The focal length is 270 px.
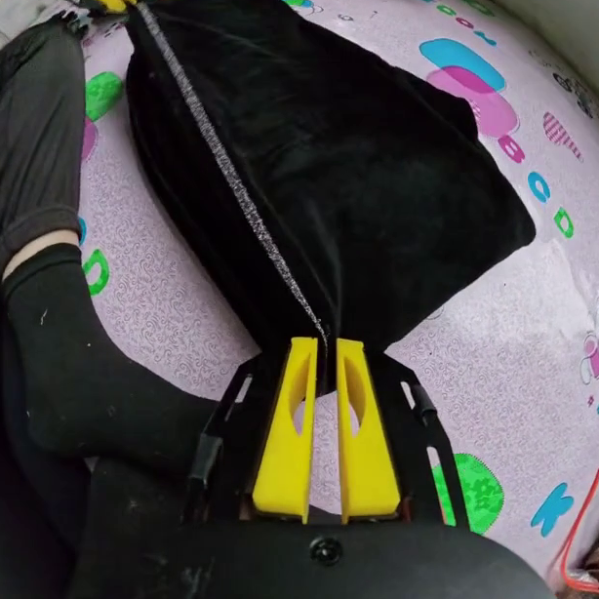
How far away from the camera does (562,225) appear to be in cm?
25.3

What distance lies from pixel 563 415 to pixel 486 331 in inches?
7.00

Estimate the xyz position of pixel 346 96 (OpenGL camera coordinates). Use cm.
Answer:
(4.2, 20.9, -23.6)

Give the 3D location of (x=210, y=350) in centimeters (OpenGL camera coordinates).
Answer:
(-7.9, -4.3, -23.1)

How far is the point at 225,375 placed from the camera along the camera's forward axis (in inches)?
9.02

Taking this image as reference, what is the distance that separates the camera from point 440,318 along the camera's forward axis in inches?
9.29

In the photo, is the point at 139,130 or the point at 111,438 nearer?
the point at 111,438

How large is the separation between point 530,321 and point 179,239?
378 millimetres

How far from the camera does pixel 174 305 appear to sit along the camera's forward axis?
238mm

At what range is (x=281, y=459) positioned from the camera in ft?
0.211

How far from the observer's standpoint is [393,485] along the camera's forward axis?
5.5cm

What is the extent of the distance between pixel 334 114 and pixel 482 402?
1.062 feet

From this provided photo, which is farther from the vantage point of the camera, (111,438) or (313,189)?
(313,189)

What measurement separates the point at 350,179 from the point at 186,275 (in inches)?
6.68

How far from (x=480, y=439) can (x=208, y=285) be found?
1.022ft

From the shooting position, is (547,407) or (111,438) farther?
(547,407)

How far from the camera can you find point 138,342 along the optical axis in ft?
0.767

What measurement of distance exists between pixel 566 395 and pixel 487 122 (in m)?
0.373

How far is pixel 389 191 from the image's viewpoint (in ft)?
0.742

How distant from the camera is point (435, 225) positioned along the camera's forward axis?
220mm

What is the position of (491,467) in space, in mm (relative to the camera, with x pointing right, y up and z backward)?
(208, -178, -212)
